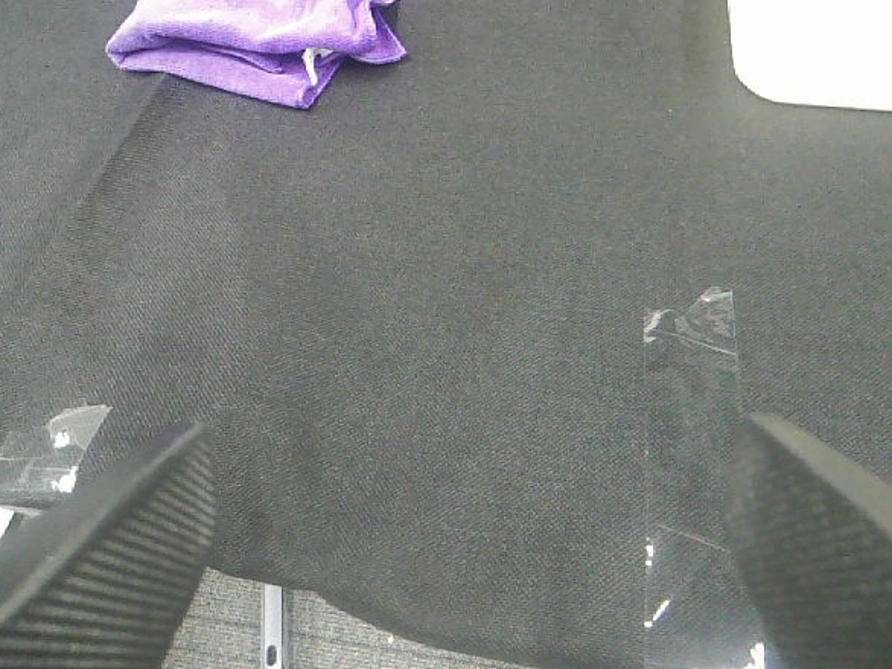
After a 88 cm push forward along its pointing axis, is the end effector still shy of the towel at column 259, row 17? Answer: nope
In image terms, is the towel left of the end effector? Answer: yep
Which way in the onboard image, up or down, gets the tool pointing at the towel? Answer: up
